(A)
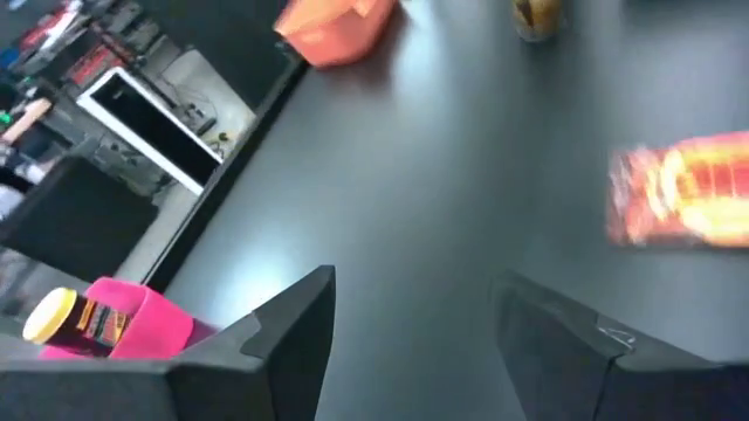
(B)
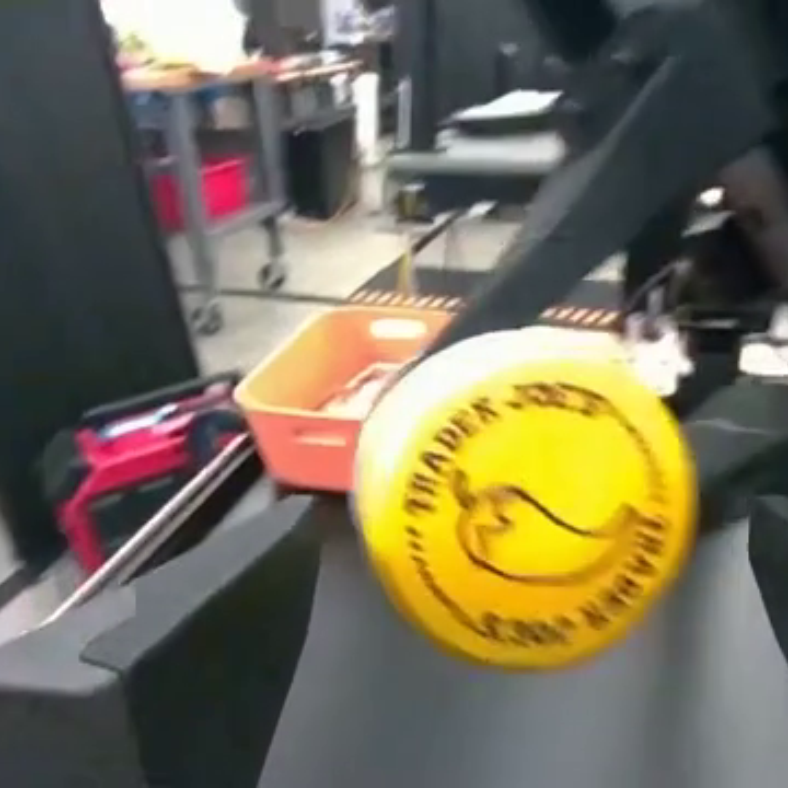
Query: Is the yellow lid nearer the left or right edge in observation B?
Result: right
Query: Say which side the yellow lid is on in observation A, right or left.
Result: left
